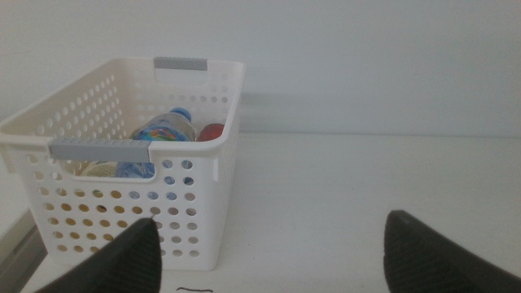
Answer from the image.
**Question:** Quick sanity check: is the dustbin located at [196, 212] closer than 90 millimeters to the end effector tips?
**Answer:** no

**Question:** Side offset from my fingertips to the red can located at [210, 131]?
**Answer:** left 73 millimeters

**Question:** Distance of the red can located at [210, 131] from the lens?
**Answer:** 513 millimeters

